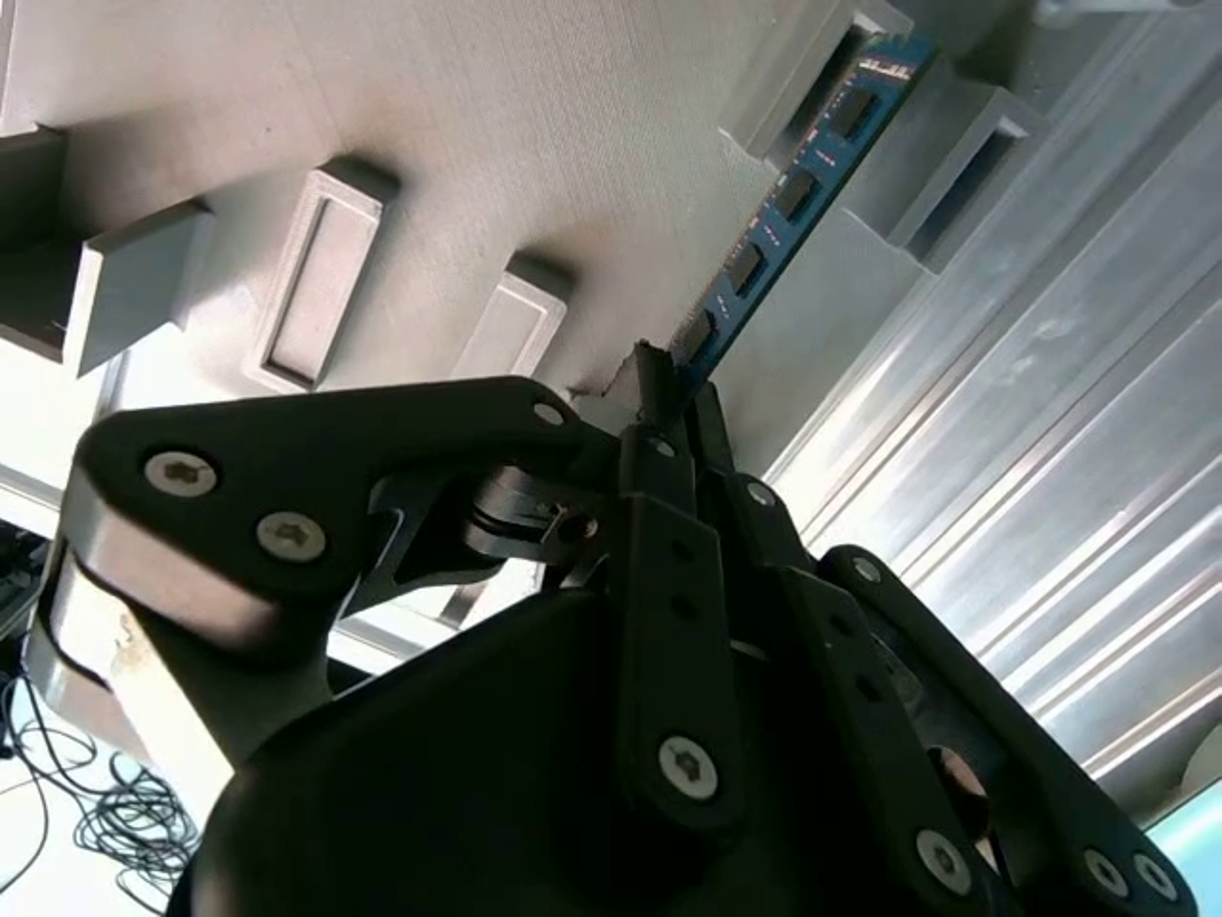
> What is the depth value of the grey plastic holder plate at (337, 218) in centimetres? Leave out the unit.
17.2
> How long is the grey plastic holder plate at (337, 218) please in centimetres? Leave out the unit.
5.9
